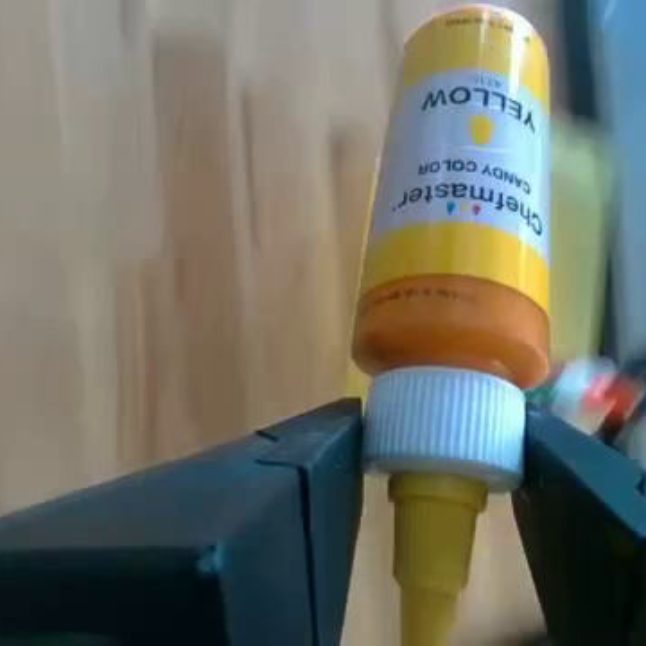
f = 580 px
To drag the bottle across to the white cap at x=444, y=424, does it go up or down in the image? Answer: down
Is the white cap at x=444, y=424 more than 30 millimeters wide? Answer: no
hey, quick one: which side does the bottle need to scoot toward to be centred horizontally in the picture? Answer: left
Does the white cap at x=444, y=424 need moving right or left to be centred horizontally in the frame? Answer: left
